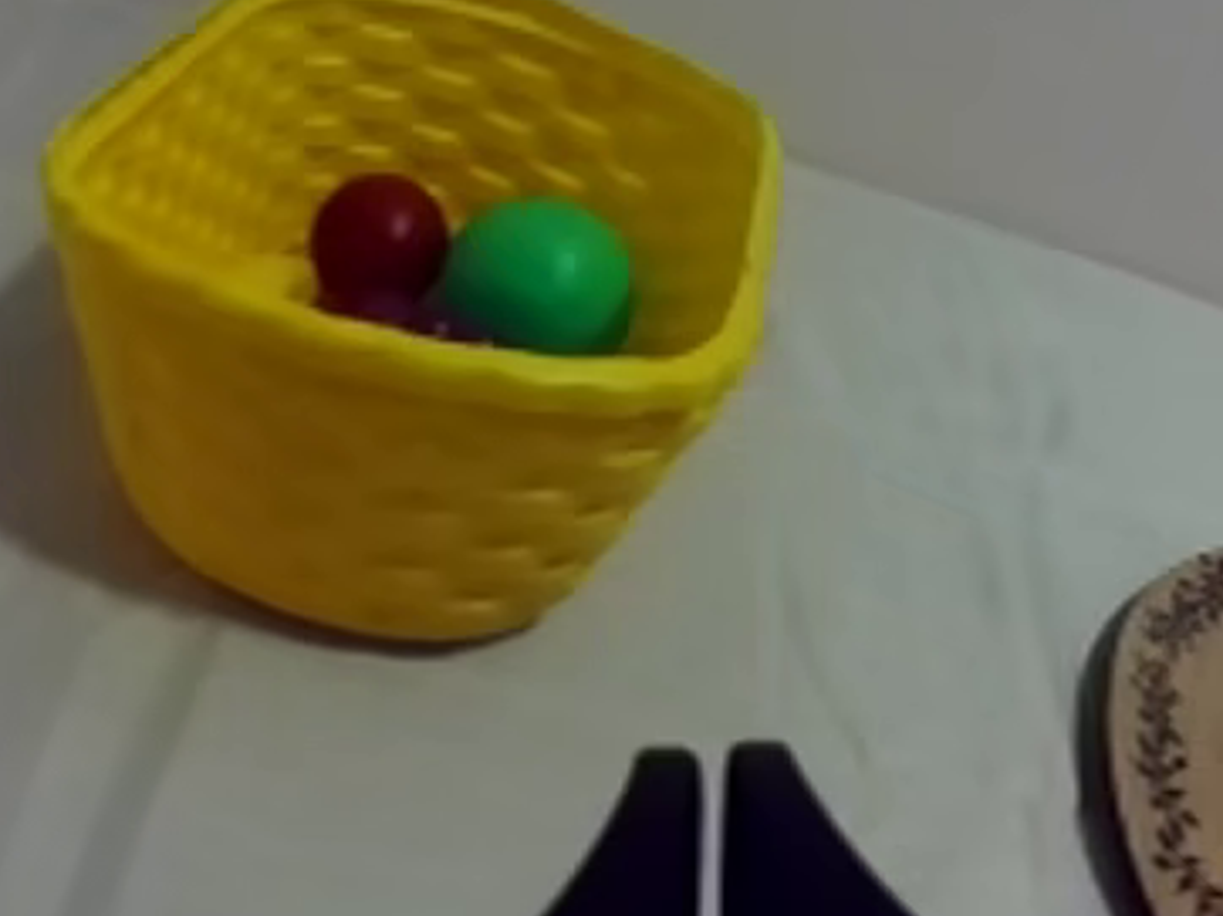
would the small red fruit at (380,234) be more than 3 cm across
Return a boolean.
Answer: True
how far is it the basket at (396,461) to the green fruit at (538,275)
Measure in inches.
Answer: 5.4 in.
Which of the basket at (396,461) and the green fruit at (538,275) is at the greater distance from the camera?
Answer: The green fruit.
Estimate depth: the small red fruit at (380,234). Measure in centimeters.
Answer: 42.1 cm.
